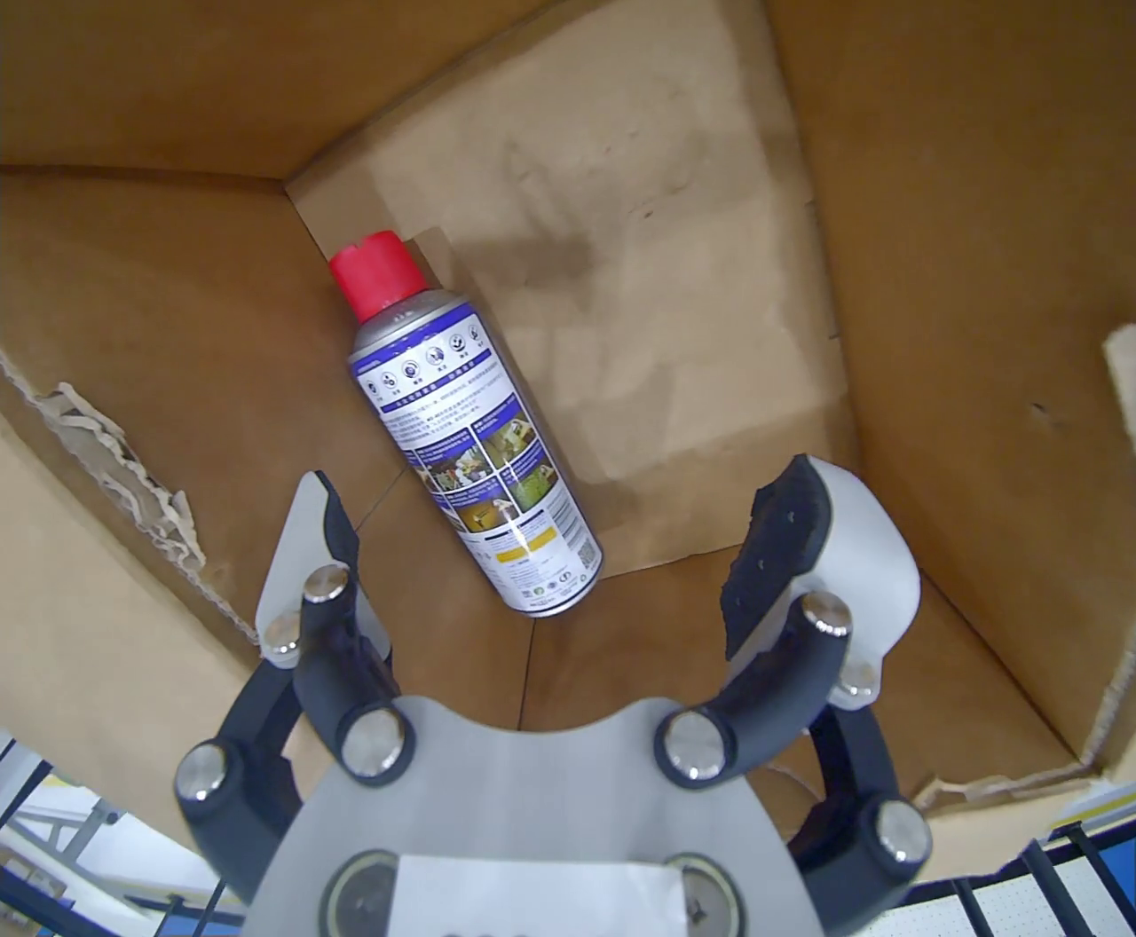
**If you were aiming the camera, would you swing it right or left to put the cardboard box at (177, 286) dead centre?**
Left

**Which side border of the image, right or left, has more space between it and the cardboard box at (177, 286)?**
Right

